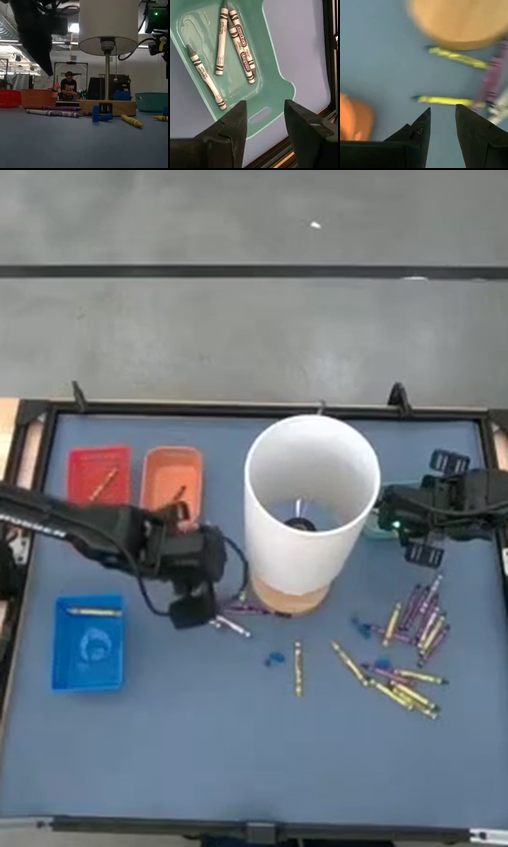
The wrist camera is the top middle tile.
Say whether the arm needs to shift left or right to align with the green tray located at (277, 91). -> Right
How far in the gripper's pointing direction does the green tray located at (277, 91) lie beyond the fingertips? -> About 0.099 meters
